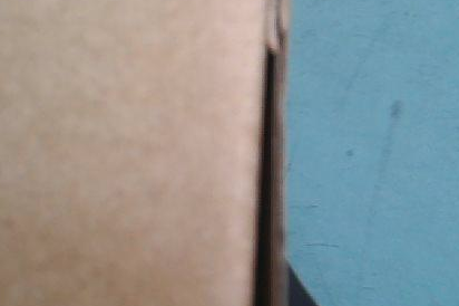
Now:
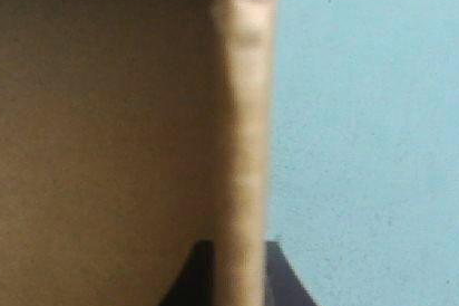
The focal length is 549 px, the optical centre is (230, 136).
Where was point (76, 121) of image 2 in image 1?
out of view
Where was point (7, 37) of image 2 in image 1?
out of view
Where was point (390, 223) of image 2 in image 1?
out of view
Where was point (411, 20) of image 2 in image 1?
out of view
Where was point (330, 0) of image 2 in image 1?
out of view
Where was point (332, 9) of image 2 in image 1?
out of view
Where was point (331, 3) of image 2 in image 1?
out of view
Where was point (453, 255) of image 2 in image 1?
out of view
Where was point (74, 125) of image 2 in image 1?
out of view
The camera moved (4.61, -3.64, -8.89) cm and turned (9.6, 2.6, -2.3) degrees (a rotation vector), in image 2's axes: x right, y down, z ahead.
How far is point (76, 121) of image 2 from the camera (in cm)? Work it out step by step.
Same point in image 1: out of view, so can't triangulate
Estimated depth ~ 15.0 cm
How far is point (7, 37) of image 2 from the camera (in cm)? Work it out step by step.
Same point in image 1: out of view, so can't triangulate
Estimated depth ~ 14.5 cm
